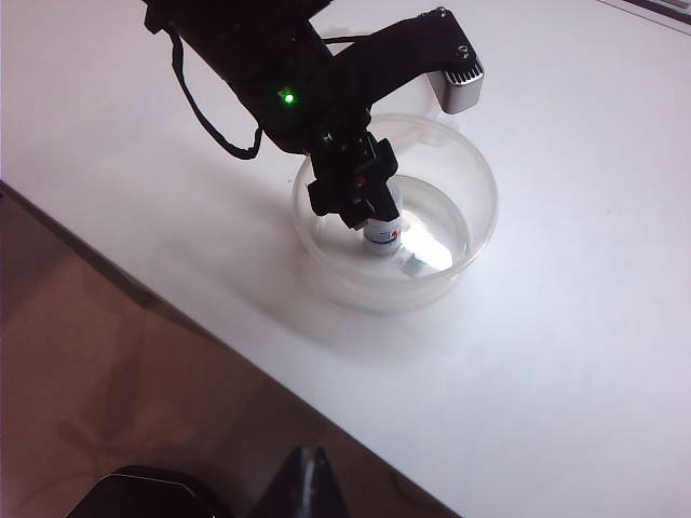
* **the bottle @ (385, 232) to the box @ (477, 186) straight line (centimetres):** 9
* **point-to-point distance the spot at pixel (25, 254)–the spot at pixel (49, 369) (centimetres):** 34
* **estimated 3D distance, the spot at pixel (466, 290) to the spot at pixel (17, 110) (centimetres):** 51
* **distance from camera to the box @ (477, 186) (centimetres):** 42
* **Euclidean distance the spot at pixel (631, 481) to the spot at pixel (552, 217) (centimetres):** 22
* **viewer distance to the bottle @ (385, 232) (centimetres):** 41
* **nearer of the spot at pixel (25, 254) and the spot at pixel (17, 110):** spot at pixel (17, 110)
